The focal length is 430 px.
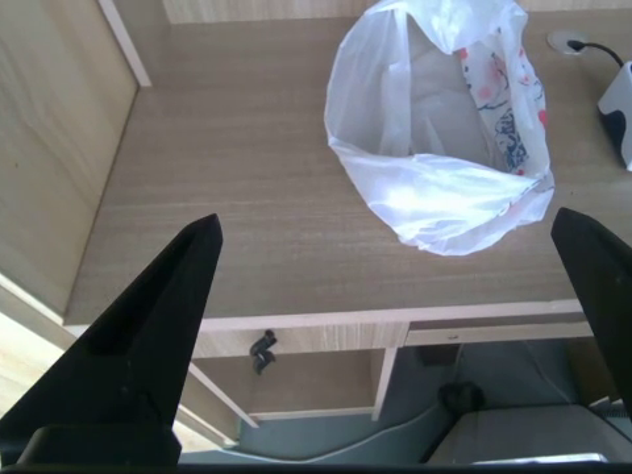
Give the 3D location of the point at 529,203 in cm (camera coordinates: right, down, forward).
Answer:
(19.8, -3.0, 39.5)

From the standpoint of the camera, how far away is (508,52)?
469mm

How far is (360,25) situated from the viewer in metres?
0.534

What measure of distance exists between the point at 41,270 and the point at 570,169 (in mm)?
527

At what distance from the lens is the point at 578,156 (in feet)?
1.569

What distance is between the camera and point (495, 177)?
0.363 meters

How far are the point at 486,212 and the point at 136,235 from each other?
33.5cm

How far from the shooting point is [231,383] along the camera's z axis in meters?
0.790

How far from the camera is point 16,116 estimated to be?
0.362 m

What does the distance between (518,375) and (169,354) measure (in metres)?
1.101

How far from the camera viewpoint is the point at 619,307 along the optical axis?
93 millimetres

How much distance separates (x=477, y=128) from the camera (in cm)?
50.1

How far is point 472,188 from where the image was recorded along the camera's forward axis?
0.366 meters

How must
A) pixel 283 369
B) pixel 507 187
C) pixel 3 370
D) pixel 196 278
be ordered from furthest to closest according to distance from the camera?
pixel 283 369, pixel 3 370, pixel 507 187, pixel 196 278

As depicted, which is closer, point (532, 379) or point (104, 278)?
point (104, 278)

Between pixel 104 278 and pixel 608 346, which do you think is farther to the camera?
pixel 104 278

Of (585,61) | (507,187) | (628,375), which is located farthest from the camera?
(585,61)

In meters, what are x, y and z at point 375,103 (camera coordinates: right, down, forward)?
(0.070, -0.153, 0.508)

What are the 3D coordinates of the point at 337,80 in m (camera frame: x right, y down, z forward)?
(0.025, -0.176, 0.501)

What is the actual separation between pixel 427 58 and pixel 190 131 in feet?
1.010

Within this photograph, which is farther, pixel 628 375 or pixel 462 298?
pixel 462 298

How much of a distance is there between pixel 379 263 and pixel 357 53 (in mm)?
274

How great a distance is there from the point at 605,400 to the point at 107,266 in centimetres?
101.2
